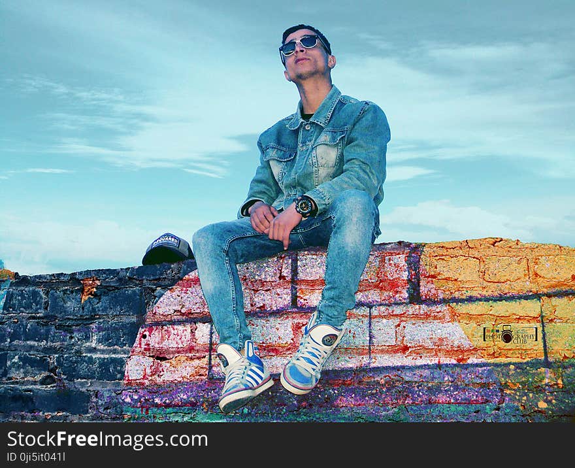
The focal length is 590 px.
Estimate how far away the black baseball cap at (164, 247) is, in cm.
350.4
